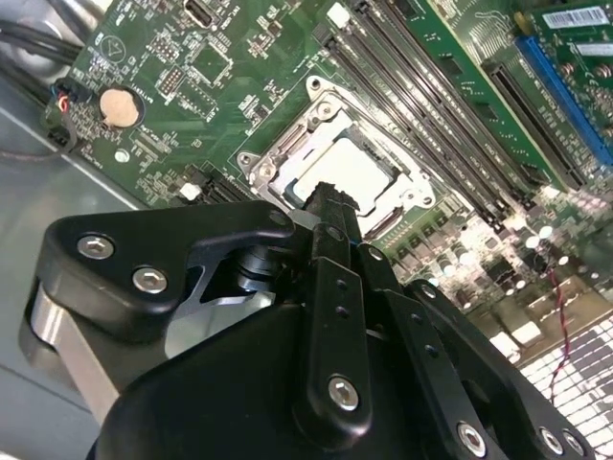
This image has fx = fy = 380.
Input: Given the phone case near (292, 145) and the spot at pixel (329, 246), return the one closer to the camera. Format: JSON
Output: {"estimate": null}
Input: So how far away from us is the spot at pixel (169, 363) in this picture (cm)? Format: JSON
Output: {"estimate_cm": 6}
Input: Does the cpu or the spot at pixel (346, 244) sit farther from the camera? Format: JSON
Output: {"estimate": "cpu"}
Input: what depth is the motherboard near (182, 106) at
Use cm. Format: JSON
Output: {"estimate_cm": 20}
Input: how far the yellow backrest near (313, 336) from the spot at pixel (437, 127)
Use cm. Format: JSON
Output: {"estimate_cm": null}
